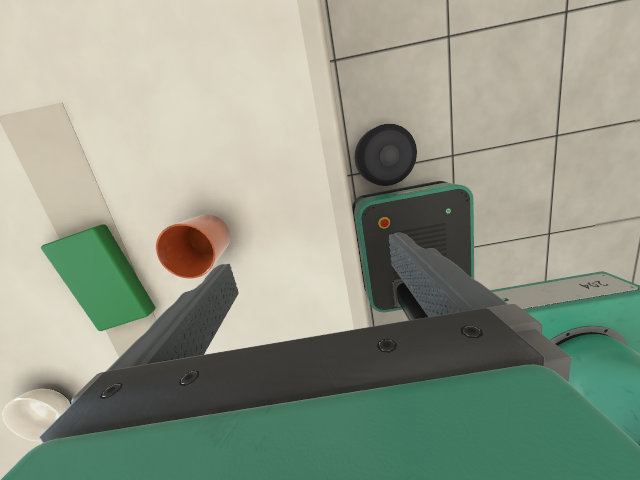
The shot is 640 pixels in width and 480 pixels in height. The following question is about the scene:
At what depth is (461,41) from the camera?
1101 millimetres

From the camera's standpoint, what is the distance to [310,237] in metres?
0.447

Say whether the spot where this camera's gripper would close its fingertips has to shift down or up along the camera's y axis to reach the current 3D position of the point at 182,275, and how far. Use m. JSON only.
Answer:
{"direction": "down", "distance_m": 0.033}

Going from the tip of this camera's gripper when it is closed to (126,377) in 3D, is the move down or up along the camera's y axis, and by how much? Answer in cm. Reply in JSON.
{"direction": "down", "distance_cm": 2.0}

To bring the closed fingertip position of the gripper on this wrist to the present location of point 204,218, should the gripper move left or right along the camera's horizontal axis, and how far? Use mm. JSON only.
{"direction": "left", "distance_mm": 169}

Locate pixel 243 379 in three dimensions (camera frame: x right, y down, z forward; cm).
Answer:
(-1.8, 3.3, 6.3)

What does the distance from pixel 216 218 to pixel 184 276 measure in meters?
0.103

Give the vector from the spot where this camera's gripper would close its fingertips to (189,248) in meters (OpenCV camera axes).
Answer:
(-0.207, -0.003, 0.245)

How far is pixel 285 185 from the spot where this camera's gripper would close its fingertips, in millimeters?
263

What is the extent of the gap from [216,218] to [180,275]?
104mm

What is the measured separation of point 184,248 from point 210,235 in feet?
0.289

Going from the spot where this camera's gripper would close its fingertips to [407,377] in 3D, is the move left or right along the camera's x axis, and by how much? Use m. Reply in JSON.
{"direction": "right", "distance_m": 0.024}

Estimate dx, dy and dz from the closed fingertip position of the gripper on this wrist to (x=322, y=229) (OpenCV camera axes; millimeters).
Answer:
(10, -35, 259)

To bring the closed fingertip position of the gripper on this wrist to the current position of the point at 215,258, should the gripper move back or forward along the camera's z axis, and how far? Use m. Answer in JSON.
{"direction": "forward", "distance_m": 0.181}

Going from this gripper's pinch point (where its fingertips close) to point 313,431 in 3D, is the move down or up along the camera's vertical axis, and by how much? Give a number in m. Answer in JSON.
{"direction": "down", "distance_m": 0.017}

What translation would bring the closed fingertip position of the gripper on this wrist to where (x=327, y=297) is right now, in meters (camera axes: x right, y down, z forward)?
(0.020, 0.088, 0.297)

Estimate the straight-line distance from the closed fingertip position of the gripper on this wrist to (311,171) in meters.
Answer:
0.262

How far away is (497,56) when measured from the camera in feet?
3.673

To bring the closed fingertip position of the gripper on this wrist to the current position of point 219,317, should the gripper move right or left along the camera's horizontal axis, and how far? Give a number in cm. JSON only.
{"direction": "left", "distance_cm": 5.3}

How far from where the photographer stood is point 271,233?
444 mm
